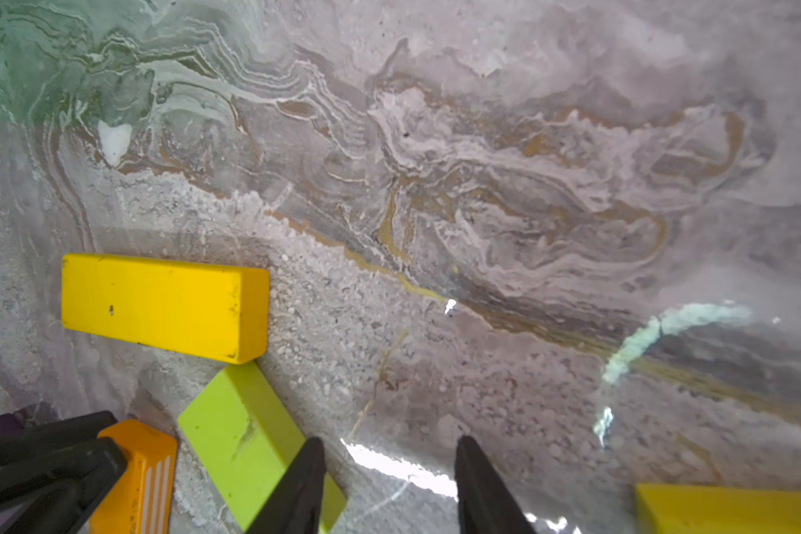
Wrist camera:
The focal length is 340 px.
**Question:** Is the yellow block near (182, 306) less than 1 inch away from the gripper tips or not?
**Answer:** No.

**Question:** Does pointing the jaws straight at the orange block near (129, 520) require an upward or a downward shift in the gripper camera image?
**Answer:** Down.

**Question:** how far left-right is the lime green block near (246, 439) relative to the hand
Round it.
**Answer:** 2 inches to the left.

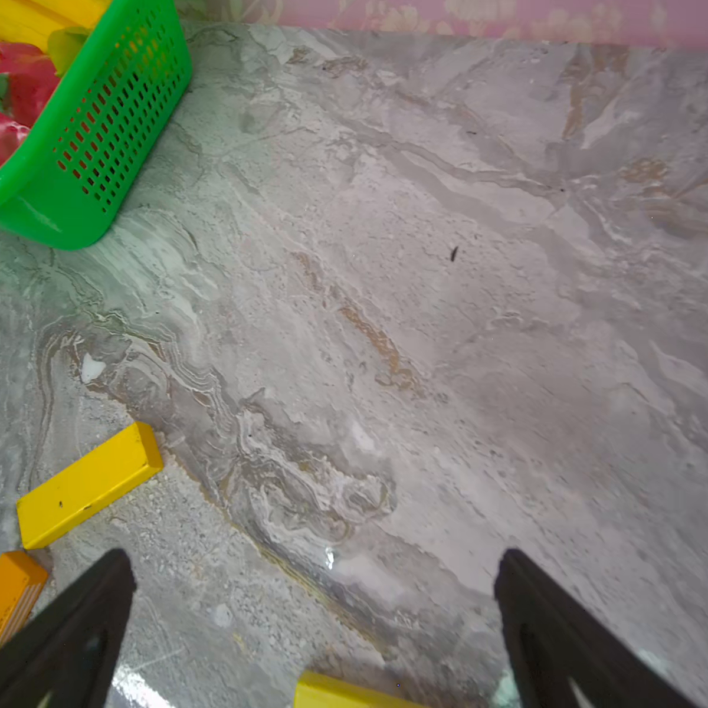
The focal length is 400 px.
**Question:** Is the yellow block near (125, 461) less than 10 inches away from the gripper tips or not?
**Answer:** Yes.

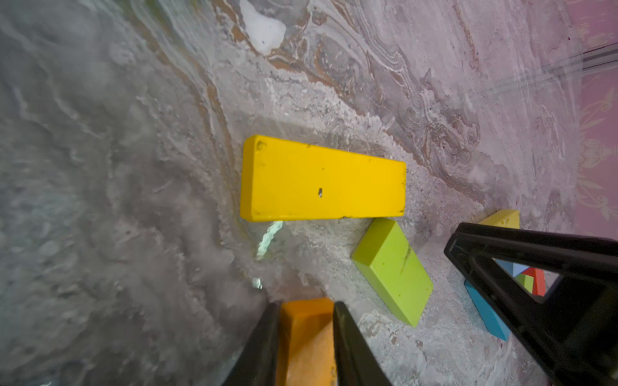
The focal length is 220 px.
**Question:** Is the long yellow block near (303, 181) less than 5 inches away from the gripper tips or not?
**Answer:** Yes.

